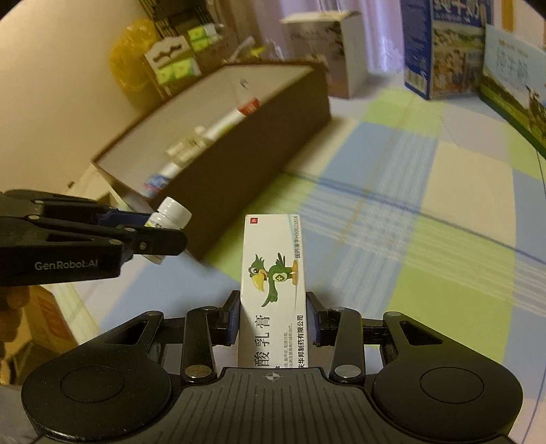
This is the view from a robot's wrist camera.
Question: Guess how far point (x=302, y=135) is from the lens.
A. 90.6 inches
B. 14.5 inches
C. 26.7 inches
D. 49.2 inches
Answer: B. 14.5 inches

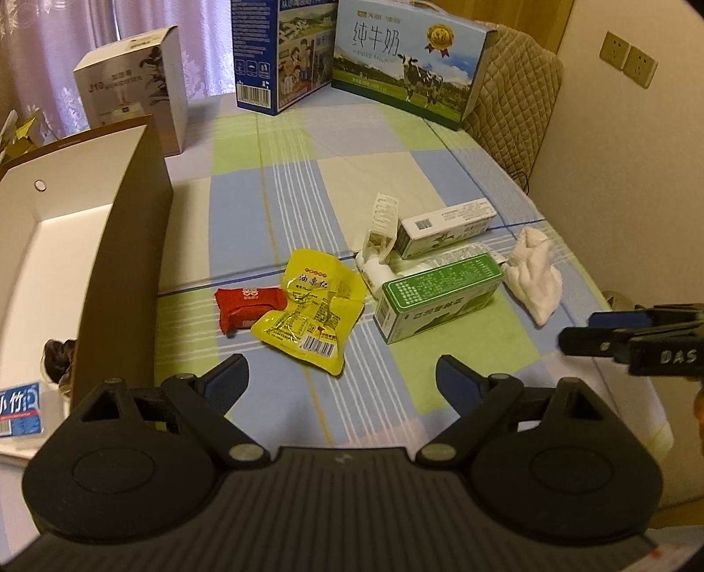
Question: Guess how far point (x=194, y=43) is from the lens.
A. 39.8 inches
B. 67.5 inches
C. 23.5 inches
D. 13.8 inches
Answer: A. 39.8 inches

